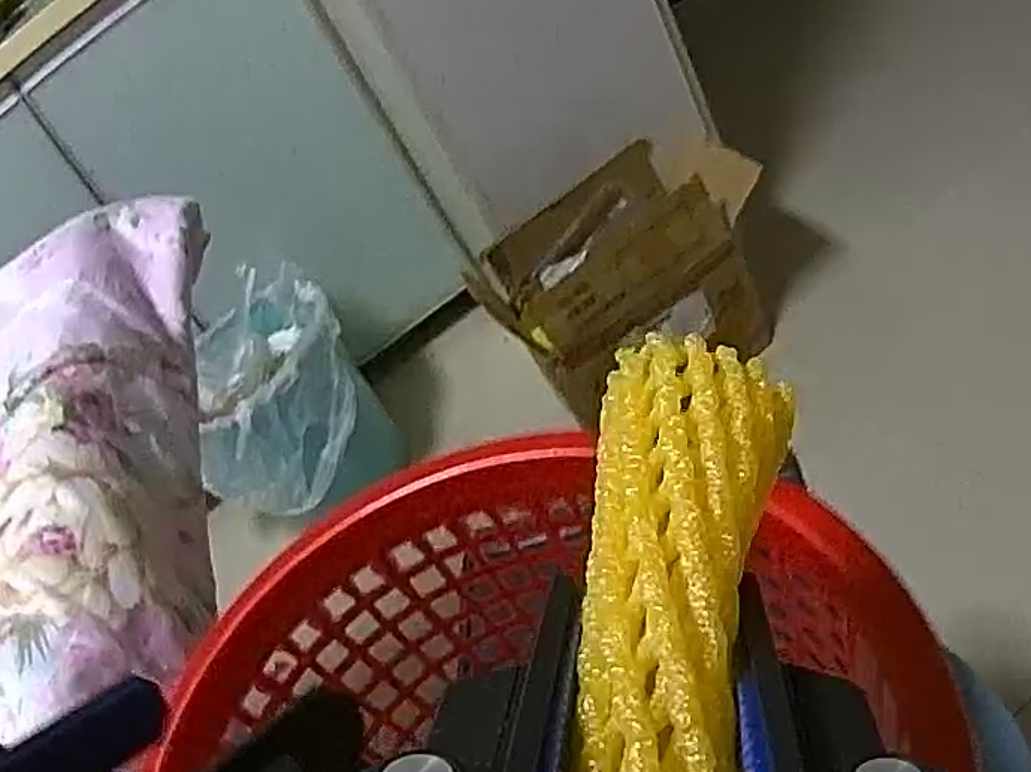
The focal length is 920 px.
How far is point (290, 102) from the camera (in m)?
1.109
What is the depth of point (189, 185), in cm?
108.4
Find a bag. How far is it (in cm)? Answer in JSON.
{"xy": [275, 378], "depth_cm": 104.0}
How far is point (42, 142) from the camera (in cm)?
93.9
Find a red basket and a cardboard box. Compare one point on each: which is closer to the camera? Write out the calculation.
Red basket: pixel (425, 580), depth ≈ 25.5 cm
Cardboard box: pixel (632, 257), depth ≈ 100.9 cm
Comparison: 25.5 < 100.9
Closer to the camera: red basket
